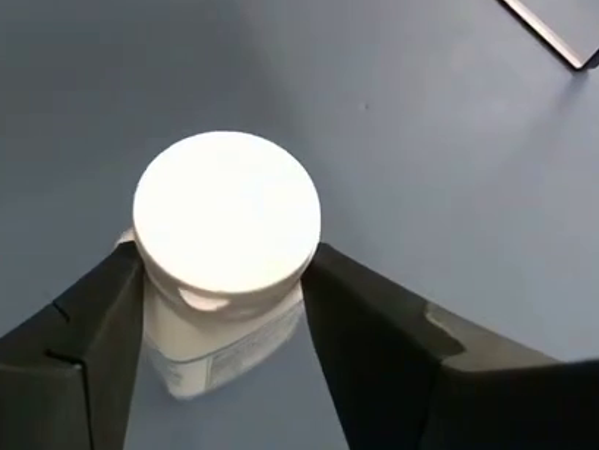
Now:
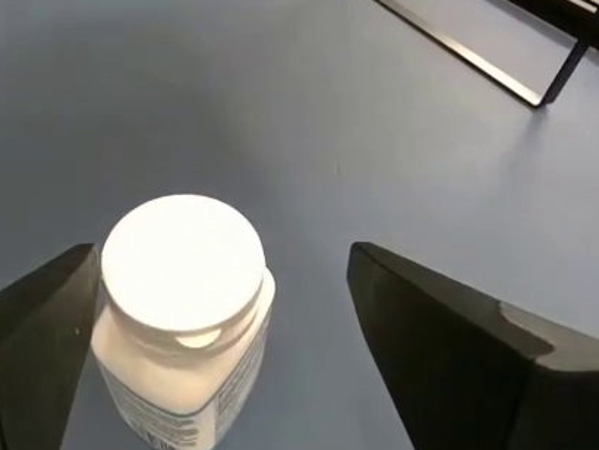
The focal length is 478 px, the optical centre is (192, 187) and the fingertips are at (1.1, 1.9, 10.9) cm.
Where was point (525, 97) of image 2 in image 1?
[567, 58]
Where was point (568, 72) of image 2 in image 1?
out of view
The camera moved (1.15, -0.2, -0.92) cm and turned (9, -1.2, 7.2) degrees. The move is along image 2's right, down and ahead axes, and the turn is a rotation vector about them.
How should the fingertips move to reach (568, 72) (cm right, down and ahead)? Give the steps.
Match in image 1: out of view, so can't triangulate
Depth by eye ≈ 26.3 cm
Right of the camera ≈ 21.1 cm
Down from the camera ≈ -6.4 cm
From the fingertips = (right, down, depth) - fingertips = (21.1, -6.4, 26.3) - (1.1, 1.9, 10.9) = (20.0, -8.3, 15.4) cm
Between the fingers? no
